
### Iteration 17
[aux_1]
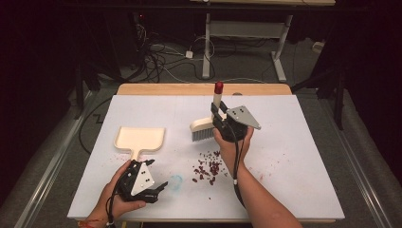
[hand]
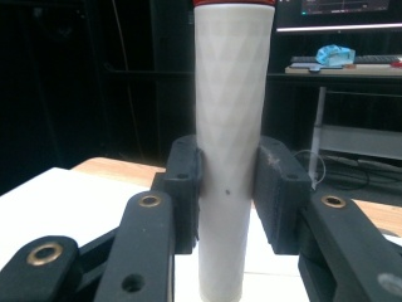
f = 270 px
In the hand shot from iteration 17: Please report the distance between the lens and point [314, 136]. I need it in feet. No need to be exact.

5 feet


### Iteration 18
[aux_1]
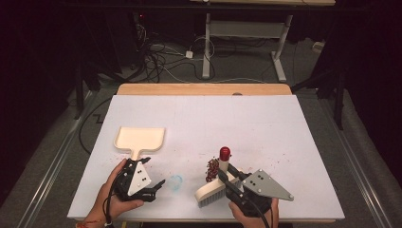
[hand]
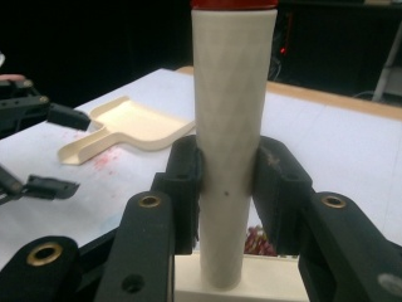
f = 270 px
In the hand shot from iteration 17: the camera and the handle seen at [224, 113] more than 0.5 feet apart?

no

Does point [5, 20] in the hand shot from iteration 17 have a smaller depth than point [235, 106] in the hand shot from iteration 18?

no

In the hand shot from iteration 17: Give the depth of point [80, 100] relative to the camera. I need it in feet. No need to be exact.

5 feet

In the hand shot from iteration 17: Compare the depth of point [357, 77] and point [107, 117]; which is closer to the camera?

point [357, 77]

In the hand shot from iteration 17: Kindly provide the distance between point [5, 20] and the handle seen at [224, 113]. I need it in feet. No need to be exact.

4 feet

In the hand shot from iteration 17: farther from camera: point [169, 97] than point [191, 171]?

yes

